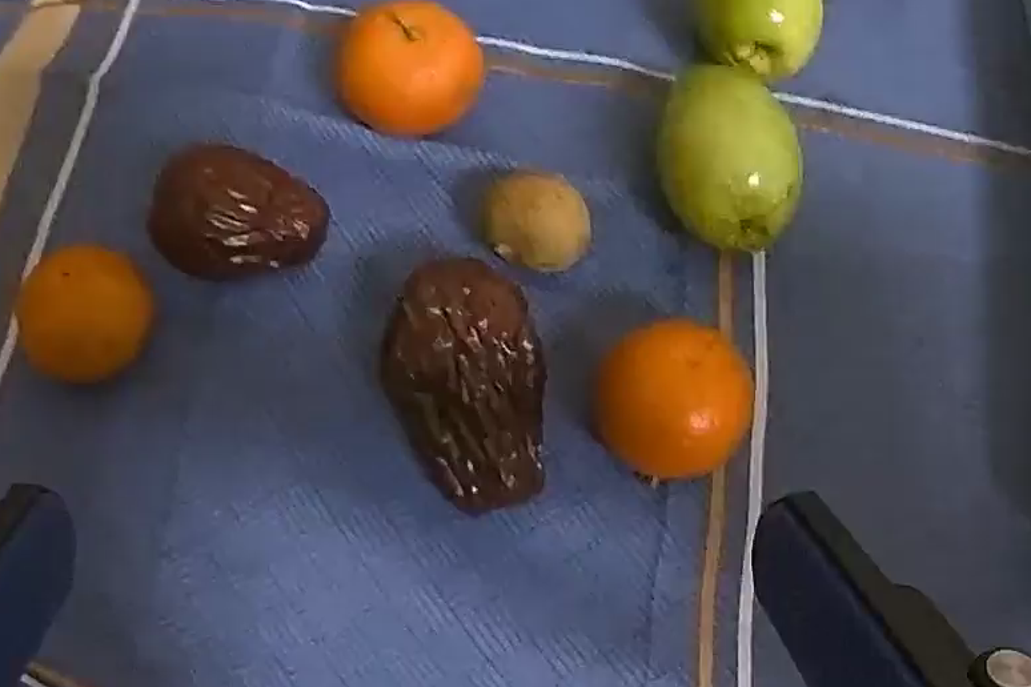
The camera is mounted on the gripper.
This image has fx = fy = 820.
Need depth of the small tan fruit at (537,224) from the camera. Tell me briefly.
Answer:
The small tan fruit at (537,224) appears at a camera distance of 0.190 meters.
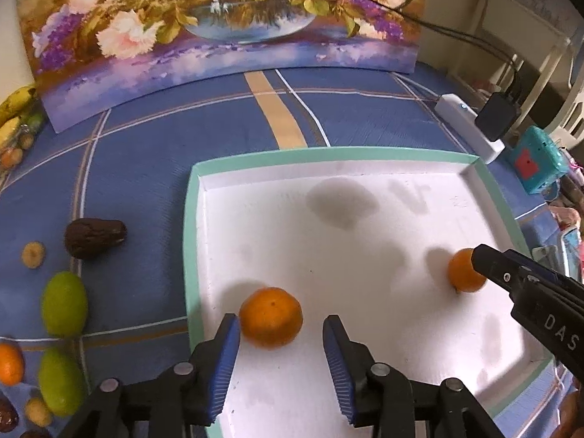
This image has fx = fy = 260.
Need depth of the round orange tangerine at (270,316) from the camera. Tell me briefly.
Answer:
The round orange tangerine at (270,316) appears at a camera distance of 0.131 meters.
